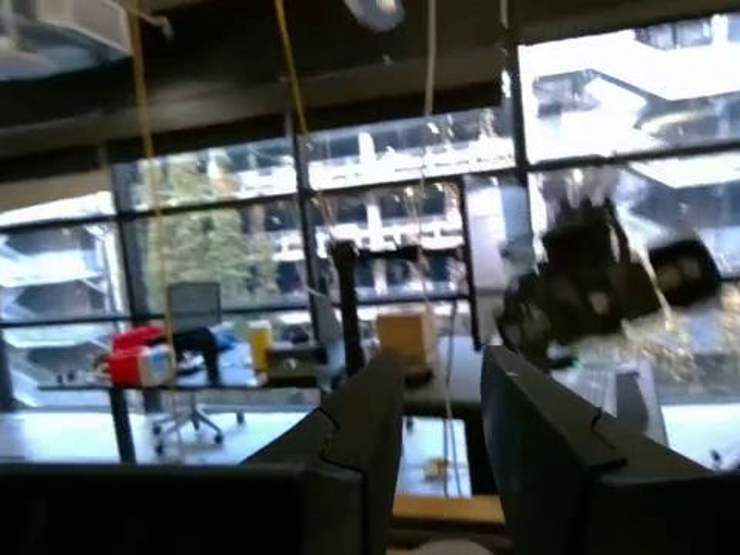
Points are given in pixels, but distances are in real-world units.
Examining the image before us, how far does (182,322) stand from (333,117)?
1820mm

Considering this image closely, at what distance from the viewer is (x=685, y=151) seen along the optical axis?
3030 millimetres

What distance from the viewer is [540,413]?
0.249 ft

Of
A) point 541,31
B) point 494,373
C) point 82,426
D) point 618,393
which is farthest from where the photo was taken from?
point 82,426

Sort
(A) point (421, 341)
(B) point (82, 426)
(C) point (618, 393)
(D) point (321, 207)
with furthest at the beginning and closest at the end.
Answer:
(B) point (82, 426) → (D) point (321, 207) → (A) point (421, 341) → (C) point (618, 393)

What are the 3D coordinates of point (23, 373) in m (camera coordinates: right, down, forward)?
(-3.218, 0.898, 4.786)

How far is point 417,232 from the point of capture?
11.443 feet

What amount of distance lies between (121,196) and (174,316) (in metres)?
1.189

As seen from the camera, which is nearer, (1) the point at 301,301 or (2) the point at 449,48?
(2) the point at 449,48

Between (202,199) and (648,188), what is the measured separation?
10.407 feet

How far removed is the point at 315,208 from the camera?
3656mm

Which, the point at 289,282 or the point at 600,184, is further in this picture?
the point at 289,282

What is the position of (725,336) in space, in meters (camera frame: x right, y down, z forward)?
(2.329, 0.389, 3.110)

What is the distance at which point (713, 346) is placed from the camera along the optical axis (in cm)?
313.8

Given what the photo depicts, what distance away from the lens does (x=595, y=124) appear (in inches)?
123.82

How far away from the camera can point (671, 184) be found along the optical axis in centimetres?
308.5

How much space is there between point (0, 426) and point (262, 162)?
3467mm

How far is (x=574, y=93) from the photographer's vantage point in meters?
3.150

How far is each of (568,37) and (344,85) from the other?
58.11 inches

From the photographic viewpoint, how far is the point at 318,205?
3.649m

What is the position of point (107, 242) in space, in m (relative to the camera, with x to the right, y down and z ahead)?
(-2.186, -0.288, 4.271)

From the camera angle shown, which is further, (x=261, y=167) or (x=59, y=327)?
(x=59, y=327)

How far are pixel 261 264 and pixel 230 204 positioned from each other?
0.510 metres
